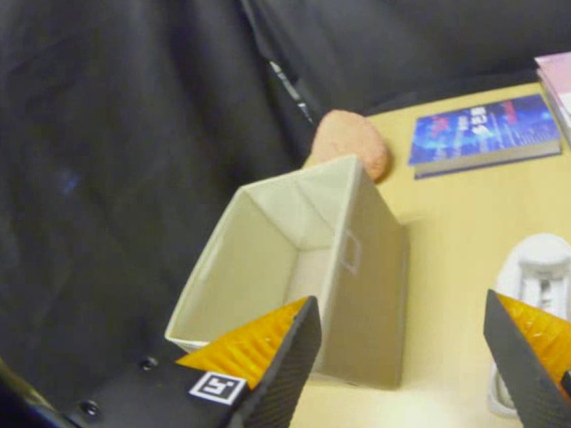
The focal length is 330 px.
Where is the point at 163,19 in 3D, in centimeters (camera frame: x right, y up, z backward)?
(-35.7, 50.8, -64.8)

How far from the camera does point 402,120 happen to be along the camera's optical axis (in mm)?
732

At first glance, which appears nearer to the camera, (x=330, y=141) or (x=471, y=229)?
(x=471, y=229)

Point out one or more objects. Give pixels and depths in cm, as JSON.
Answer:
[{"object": "blue book", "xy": [484, 134], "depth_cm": 45.9}, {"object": "beige fabric storage box", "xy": [300, 259], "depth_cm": 52.7}]

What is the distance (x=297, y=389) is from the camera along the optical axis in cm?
10.7

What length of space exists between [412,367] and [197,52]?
34.40 inches

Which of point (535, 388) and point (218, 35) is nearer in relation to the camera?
point (535, 388)

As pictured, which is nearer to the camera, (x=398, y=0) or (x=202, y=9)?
(x=398, y=0)

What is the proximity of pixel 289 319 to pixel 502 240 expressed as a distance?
338mm

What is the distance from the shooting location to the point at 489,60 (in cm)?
62.6

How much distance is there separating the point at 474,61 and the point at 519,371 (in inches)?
33.86

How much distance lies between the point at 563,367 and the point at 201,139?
31.60 inches

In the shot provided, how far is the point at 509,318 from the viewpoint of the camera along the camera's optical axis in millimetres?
96

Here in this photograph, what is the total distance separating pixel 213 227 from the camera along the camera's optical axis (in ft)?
2.57

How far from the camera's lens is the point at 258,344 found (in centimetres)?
11.2

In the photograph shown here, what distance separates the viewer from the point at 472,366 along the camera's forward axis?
260mm

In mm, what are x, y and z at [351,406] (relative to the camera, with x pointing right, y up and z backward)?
(48, -246, -306)

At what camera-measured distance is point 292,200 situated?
1.483ft
